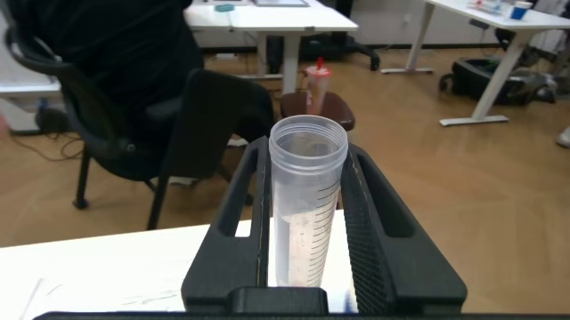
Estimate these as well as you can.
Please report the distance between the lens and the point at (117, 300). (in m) In this image, the depth of the point at (117, 300) is roughly 0.323 m.
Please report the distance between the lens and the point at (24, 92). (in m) In this image, the depth of the point at (24, 92) is roughly 1.569 m.
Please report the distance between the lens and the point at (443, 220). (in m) In this image, the depth of the point at (443, 220) is roughly 1.385 m.
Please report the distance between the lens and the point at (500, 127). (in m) In this image, the depth of the point at (500, 127) is roughly 2.089 m.
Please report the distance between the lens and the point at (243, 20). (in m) In this image, the depth of the point at (243, 20) is roughly 1.307 m.
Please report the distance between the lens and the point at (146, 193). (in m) In this image, the depth of the point at (146, 193) is roughly 1.420 m.
